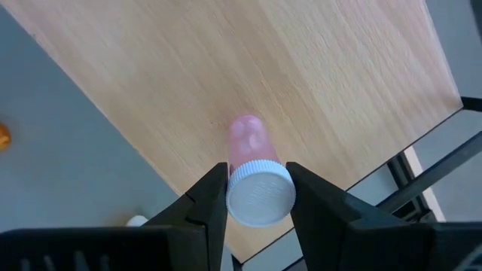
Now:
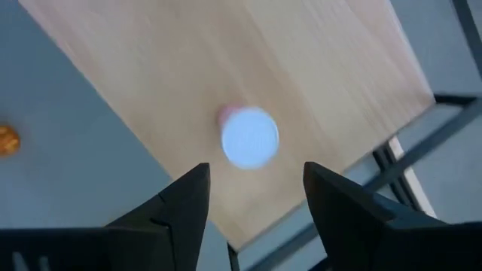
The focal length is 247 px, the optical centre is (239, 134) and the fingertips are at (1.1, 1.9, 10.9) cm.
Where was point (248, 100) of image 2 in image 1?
[256, 108]
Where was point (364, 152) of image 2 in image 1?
[380, 163]
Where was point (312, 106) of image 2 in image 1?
[327, 111]
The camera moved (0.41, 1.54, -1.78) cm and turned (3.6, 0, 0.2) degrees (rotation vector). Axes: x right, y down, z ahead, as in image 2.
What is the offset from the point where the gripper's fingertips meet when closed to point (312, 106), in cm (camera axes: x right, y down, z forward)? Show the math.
Same point in image 1: (327, 111)
Lens distortion: small
With the camera's turn undone = (327, 111) rotated by (-3.6, 0, -0.2) degrees = (327, 126)
Shift in y = 126 − 106 = 20 px
Pixels from centre = 126 − 134 = -8 px
Depth = (focal length × move down − pixels from centre × move ahead) ÷ shift = (247 × 1.54 − (-8) × (-1.78)) ÷ 20 = (380.38 − 14.24) ÷ 20 = 366.14 ÷ 20 = 18.3 cm
Right of the camera = (x − centre x) × depth ÷ focal length = (312 − 239) × 18.3 ÷ 247 = 5.4 cm
Down from the camera = (y − centre y) × depth ÷ focal length = (106 − 134) × 18.3 ÷ 247 = -2.1 cm
Offset = (right, down, depth) − fingertips = (5.4, -2.1, 18.3) − (1.1, 1.9, 10.9) = (4.3, -4.0, 7.4) cm
Between the fingers? no
